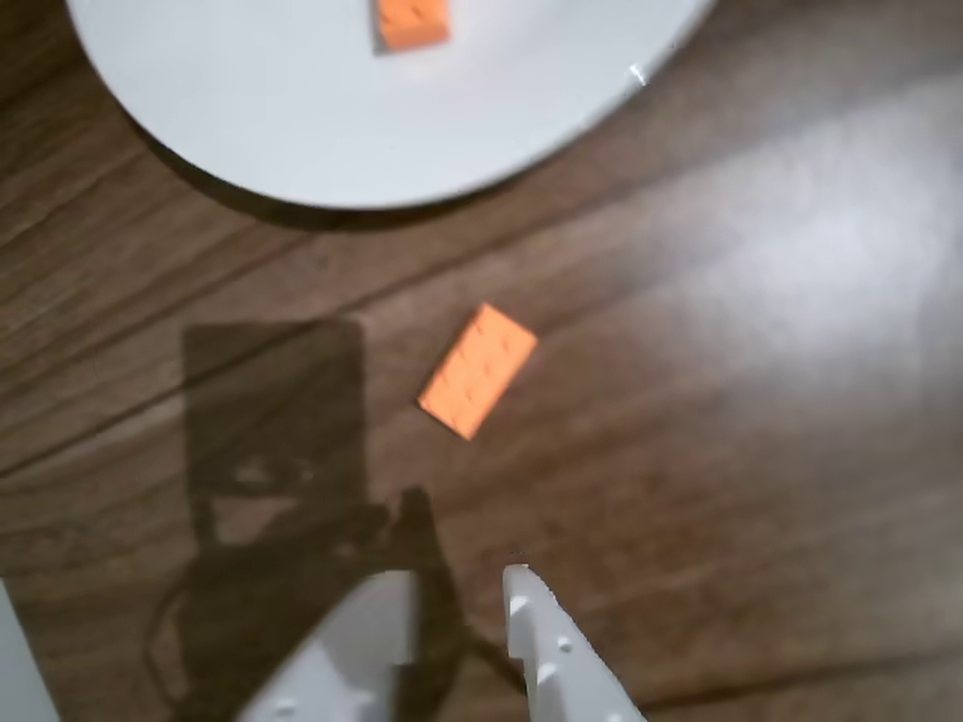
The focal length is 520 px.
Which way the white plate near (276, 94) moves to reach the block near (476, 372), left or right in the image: right.
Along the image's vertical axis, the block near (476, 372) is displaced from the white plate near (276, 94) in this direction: down.
